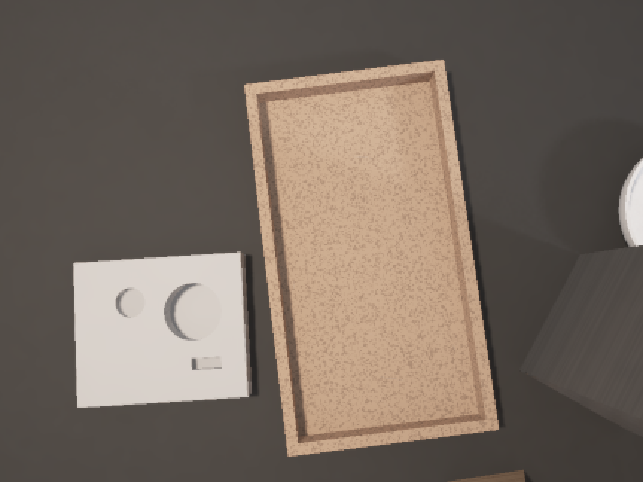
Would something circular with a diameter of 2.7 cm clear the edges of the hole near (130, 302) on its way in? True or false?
false
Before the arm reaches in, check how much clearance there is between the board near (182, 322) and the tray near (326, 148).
approx. 1.2 cm
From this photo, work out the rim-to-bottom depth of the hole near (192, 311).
approx. 1.0 cm
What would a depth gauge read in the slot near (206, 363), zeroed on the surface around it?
approx. 0.5 cm
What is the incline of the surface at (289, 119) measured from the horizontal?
approx. 0°
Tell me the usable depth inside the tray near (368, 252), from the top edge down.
approx. 1.2 cm
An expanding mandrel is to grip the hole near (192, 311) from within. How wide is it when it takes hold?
approx. 2.8 cm
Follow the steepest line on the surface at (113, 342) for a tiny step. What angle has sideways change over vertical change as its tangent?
approx. 90°
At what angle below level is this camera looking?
approx. 84°
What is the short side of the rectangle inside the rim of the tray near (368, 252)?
approx. 8.8 cm
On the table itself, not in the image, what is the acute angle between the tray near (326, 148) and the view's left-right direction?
approx. 83°
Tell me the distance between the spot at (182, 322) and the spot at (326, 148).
approx. 11.5 cm
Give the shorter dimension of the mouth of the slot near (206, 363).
approx. 0.6 cm
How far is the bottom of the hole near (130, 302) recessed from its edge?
approx. 0.4 cm
